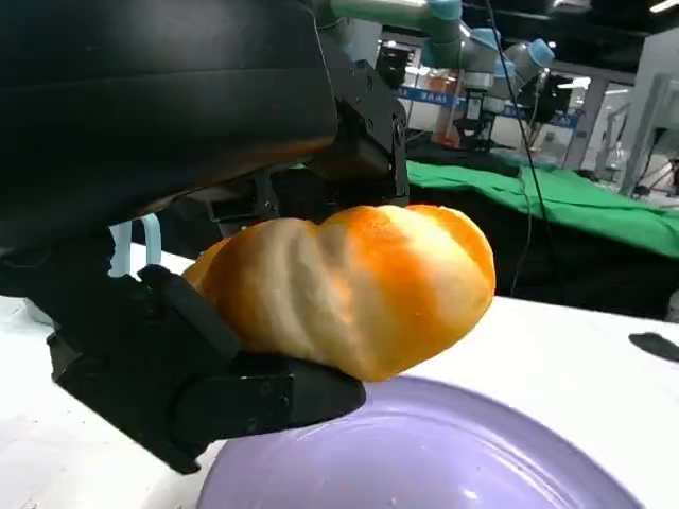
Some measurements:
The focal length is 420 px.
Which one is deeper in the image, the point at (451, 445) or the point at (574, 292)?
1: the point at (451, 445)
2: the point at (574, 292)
2: the point at (574, 292)
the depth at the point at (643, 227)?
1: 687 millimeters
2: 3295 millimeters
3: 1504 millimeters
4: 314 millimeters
1: 687 millimeters
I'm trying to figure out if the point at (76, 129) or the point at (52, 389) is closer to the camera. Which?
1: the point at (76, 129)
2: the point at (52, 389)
1: the point at (76, 129)
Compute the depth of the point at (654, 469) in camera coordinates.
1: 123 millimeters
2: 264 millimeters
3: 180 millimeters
2: 264 millimeters
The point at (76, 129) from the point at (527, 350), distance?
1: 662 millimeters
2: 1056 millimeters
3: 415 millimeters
3: 415 millimeters
